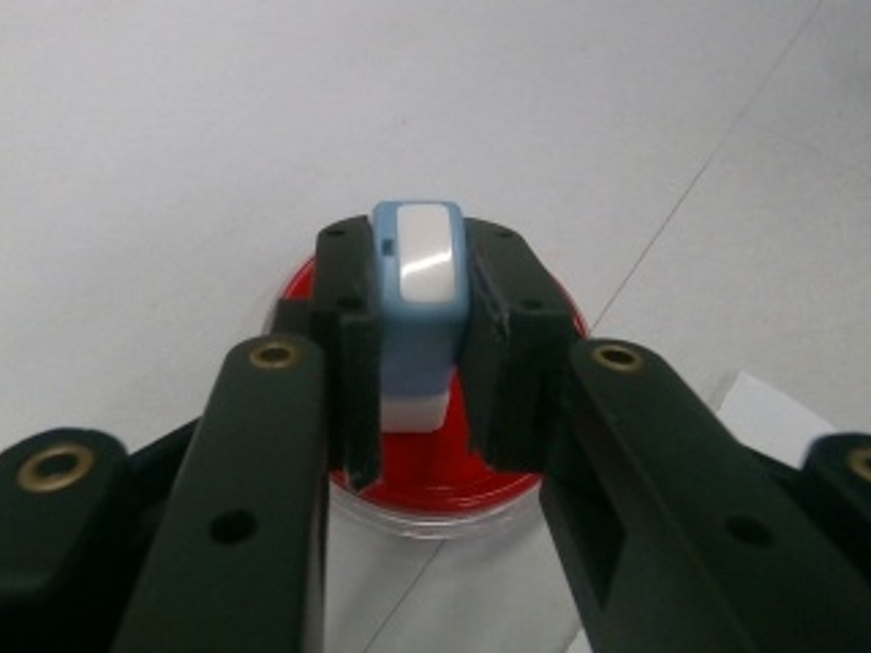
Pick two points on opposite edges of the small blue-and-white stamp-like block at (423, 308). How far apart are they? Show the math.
Physical span ~ 4.6 cm
Endpoints: (419, 203), (429, 432)
Span in the image = sqrt((429 - 419)**2 + (432 - 203)**2) = 229 px
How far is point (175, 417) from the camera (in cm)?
14.1
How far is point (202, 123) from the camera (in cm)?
18.9
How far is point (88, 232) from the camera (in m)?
0.17
